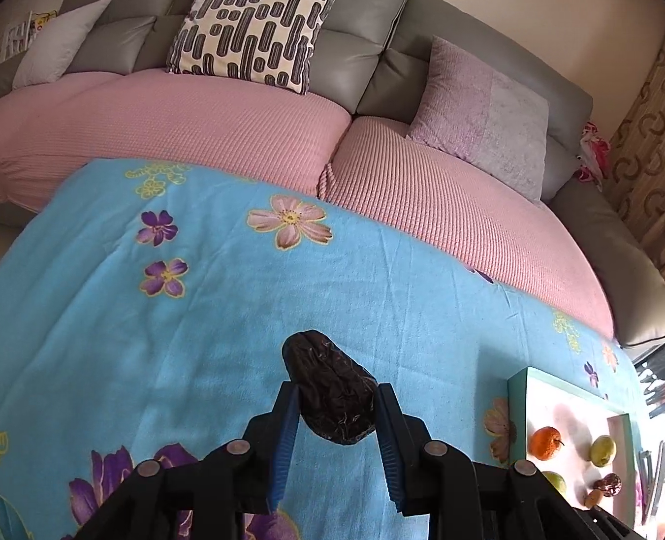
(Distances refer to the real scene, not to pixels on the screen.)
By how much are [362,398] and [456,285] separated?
0.262m

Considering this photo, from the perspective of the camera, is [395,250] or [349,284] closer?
[349,284]

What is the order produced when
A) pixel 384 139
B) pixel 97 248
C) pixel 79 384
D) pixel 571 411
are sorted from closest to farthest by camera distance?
pixel 79 384, pixel 97 248, pixel 571 411, pixel 384 139

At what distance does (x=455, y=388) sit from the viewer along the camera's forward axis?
0.245 meters

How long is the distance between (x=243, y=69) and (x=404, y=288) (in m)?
0.656

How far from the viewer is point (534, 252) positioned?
48.2 centimetres

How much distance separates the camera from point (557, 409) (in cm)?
25.9

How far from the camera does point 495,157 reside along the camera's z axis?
63.2 cm

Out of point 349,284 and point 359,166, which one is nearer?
point 349,284

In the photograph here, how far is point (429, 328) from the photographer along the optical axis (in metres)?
0.281

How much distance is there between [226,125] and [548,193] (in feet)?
3.209

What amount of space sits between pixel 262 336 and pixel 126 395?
112 millimetres

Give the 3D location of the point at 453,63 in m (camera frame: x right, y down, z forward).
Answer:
(0.313, -0.565, 0.623)

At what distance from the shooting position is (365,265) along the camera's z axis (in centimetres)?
30.8

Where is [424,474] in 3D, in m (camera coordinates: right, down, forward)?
(0.024, 0.052, 0.062)

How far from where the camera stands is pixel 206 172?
12.93 inches

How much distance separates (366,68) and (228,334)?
860 millimetres

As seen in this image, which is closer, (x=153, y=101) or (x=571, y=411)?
(x=571, y=411)

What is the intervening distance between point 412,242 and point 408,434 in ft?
0.994

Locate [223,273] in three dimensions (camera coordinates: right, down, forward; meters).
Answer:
(-0.093, 0.002, 0.246)

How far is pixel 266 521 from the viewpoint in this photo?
0.439 ft

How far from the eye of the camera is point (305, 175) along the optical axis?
445 mm

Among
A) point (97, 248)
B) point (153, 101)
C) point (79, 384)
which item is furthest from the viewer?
point (153, 101)
